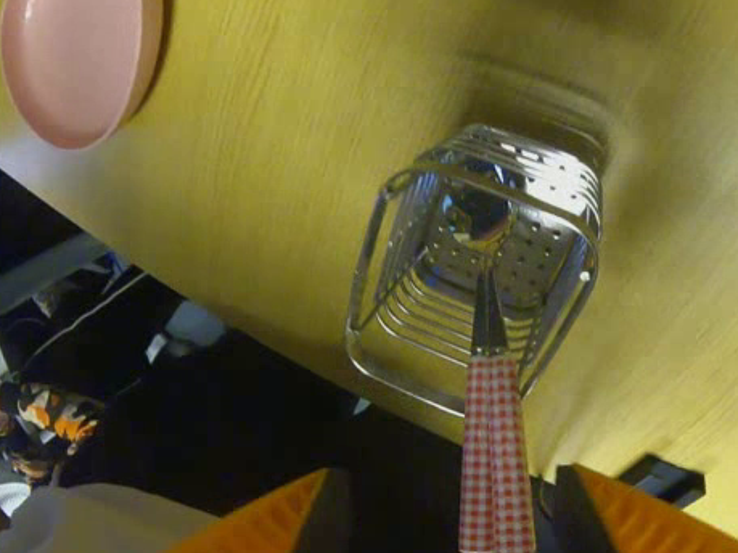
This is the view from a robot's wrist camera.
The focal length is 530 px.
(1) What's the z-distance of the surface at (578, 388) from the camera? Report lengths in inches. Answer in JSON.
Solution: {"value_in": 11.4}
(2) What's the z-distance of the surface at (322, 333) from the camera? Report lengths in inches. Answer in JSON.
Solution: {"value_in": 14.1}
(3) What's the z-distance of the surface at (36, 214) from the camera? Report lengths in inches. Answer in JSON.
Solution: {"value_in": 56.8}
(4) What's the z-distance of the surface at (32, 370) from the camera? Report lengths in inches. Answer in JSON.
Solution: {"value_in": 35.8}
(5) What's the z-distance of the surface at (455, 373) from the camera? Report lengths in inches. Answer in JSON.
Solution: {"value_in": 12.7}
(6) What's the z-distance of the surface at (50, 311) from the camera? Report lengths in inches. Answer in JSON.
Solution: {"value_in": 53.8}
